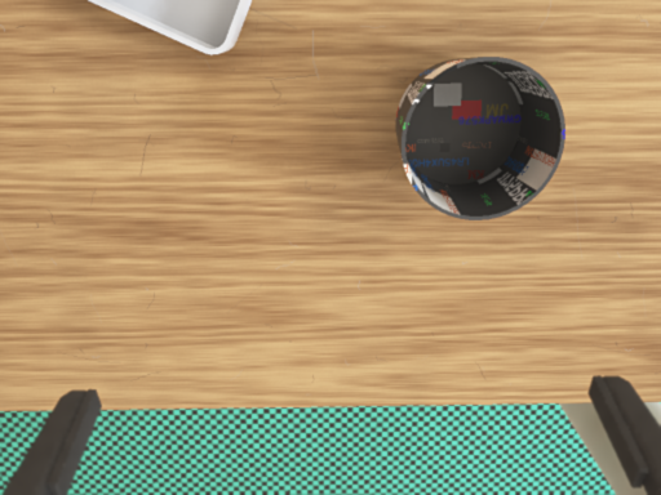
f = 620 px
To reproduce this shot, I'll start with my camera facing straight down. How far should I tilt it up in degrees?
20

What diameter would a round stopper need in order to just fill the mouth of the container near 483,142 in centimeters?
5.3

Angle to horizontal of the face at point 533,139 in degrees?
86

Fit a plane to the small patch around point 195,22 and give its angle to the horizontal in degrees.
0

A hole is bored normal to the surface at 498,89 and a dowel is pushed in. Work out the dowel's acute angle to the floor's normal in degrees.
0

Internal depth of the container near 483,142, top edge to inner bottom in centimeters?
3.6

